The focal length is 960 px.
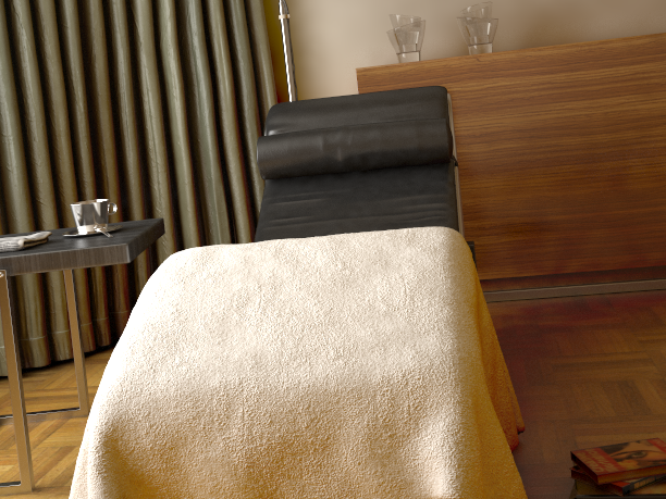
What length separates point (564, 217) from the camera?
3449 millimetres

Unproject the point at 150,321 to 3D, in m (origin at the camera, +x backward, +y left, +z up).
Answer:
(-1.69, 0.32, -0.12)

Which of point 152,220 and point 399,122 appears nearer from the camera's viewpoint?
point 152,220

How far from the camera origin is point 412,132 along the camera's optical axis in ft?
8.92

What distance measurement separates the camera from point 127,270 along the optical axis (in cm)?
358

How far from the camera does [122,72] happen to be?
3.41 m

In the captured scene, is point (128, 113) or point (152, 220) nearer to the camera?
point (152, 220)

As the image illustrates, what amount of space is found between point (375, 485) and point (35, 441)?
4.44ft

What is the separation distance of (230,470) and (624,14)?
288cm

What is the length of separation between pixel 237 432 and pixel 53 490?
0.86 meters

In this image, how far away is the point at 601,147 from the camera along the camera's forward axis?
3391 mm

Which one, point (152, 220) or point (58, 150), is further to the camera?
point (58, 150)

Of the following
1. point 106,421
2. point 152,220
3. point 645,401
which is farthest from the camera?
point 152,220

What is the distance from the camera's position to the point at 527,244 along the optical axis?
3.48 meters

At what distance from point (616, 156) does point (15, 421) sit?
2.22 meters

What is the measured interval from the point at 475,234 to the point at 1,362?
167cm

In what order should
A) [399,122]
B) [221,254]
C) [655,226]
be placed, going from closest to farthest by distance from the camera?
[221,254], [399,122], [655,226]

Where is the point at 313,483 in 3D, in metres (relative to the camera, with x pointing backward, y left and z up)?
(-1.46, 0.03, -0.34)

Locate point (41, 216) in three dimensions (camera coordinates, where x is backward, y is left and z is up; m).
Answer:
(-3.21, 0.98, 0.11)

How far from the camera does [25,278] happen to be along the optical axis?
3171 mm

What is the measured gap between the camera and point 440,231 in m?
1.86

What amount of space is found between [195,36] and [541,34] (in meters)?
1.37

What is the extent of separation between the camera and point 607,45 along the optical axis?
333 cm
